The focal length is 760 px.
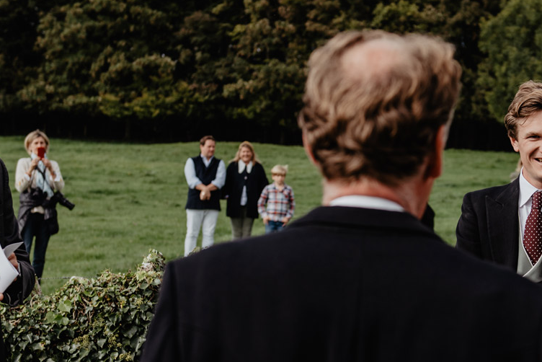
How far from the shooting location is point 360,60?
1.68m

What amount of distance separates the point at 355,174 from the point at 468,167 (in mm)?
29118

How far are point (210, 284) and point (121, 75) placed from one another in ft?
147

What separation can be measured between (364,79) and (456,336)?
58cm

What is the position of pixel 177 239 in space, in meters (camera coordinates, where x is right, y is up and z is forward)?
(-1.96, -1.24, 16.17)

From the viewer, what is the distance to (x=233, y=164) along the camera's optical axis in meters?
14.7

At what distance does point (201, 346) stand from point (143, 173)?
24996 millimetres

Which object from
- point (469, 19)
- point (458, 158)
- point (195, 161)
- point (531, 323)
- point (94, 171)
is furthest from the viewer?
point (469, 19)

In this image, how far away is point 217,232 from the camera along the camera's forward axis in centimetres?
1688

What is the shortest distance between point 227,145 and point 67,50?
1681 centimetres

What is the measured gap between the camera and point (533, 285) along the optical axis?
5.21 ft

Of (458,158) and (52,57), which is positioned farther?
(52,57)

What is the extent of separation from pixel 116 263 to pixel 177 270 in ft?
39.7

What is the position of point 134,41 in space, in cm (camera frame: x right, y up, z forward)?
(-808, 828, 4653)

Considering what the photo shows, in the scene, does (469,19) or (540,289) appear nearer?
(540,289)

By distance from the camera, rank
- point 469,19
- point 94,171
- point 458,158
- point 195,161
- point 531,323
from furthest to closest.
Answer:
1. point 469,19
2. point 458,158
3. point 94,171
4. point 195,161
5. point 531,323

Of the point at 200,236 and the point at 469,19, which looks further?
the point at 469,19

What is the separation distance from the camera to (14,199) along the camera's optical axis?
2147 centimetres

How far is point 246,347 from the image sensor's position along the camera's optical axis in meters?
1.62

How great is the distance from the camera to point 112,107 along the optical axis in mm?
44576

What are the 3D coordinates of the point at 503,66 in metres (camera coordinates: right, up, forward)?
(12.56, 6.17, 40.46)

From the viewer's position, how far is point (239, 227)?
14.7 m

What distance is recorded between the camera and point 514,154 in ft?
117
